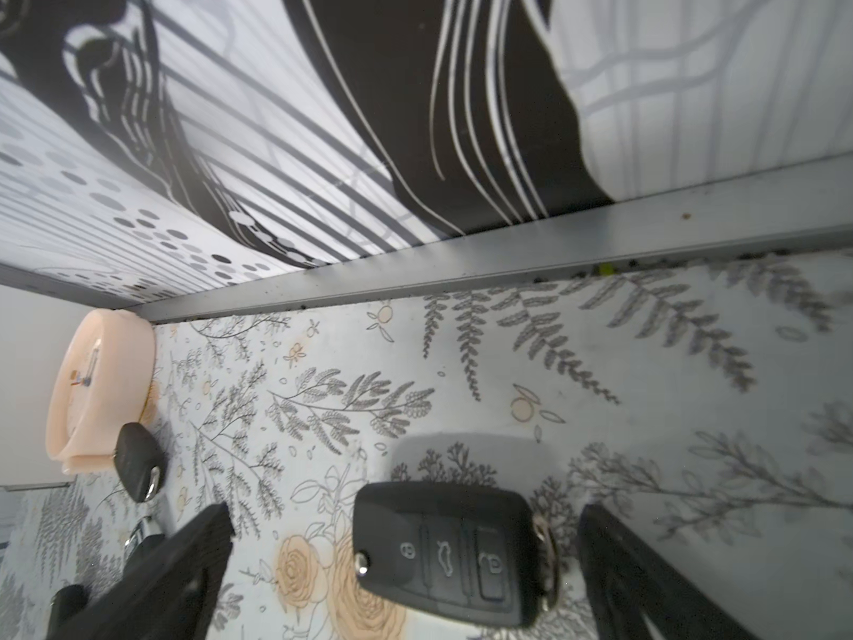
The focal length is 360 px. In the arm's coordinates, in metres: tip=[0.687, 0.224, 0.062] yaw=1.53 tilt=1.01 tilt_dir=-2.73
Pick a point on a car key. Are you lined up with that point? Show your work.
Car key: pixel (449, 558)
Where the gripper would land, going straight down: (444, 519)
Error right in the image ≈ 0.000 m
Error up in the image ≈ -0.010 m
Image right, in the arm's axes = (cos(yaw), sin(yaw)) = (cos(1.53), sin(1.53)) = (0.041, 0.999)
Image up, in the arm's axes = (-sin(yaw), cos(yaw)) = (-0.999, 0.041)
Move = error right × image right + error up × image up = 0.000 × (0.041, 0.999) + (-0.010) × (-0.999, 0.041) = (0.010, 0.000) m
Goal = tip + move = (0.687, 0.224) + (0.010, 0.000) = (0.697, 0.224) m
Distance to move = √(0.010² + 0.000²) = 0.010 m
Lined up (within 0.02 m)? 0.010 < 0.02, so yes
